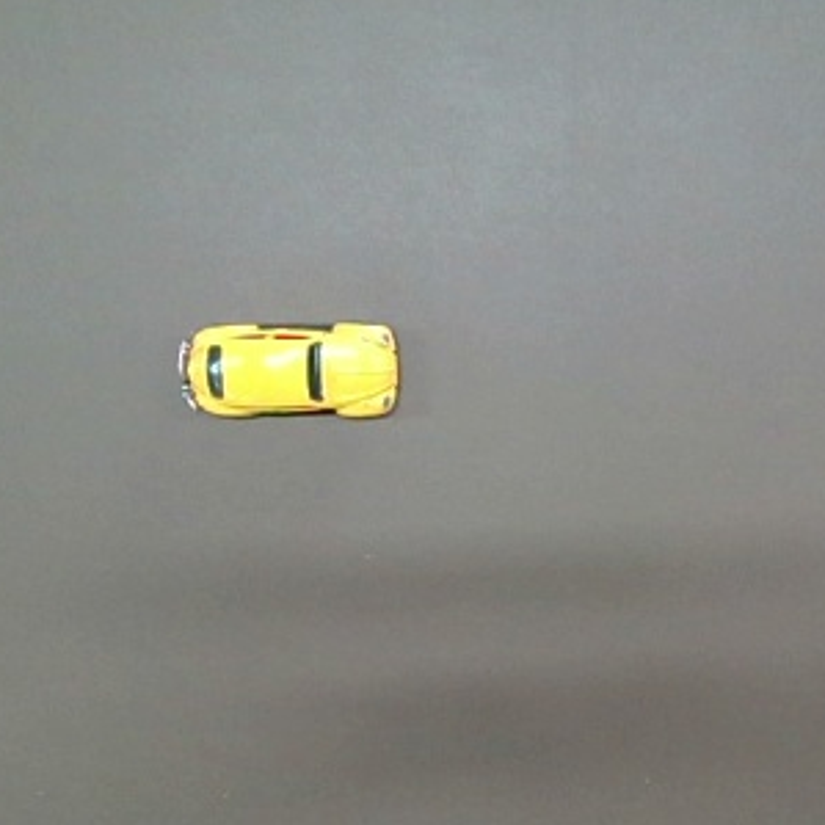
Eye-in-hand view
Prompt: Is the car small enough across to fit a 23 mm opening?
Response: no

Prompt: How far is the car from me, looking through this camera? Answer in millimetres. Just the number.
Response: 531

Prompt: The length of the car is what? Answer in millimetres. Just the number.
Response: 109

